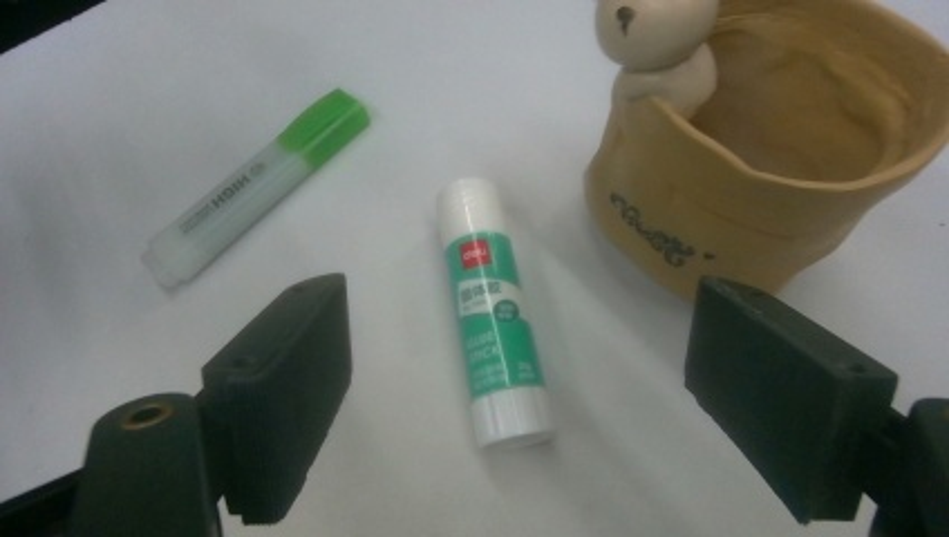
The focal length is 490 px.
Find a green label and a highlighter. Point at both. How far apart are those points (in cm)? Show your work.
Green label: at (500, 350), depth ≈ 15.4 cm
Highlighter: at (200, 236), depth ≈ 21.1 cm
Gap across the image ≈ 13.3 cm
Depth gap = 21.1 - 15.4 = 5.7 cm
Distance = sqrt(gap across the image^2 + depth gap^2) = sqrt(13.3^2 + 5.7^2) = 14.5 cm
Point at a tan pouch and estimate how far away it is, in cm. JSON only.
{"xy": [733, 193], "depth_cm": 11.8}
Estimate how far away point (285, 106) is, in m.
0.26
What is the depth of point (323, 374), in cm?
8.4
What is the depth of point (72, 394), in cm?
20.1
